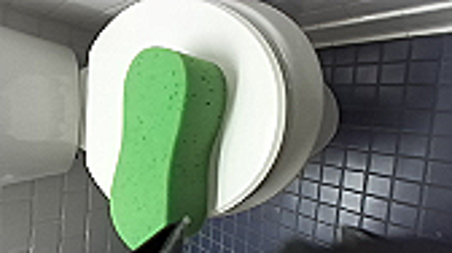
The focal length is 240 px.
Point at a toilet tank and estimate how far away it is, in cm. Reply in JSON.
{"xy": [39, 100], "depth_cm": 52.8}
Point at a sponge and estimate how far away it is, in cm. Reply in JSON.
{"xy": [176, 84], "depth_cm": 23.4}
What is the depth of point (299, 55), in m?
0.262
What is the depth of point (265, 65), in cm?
24.3
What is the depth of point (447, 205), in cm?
48.4
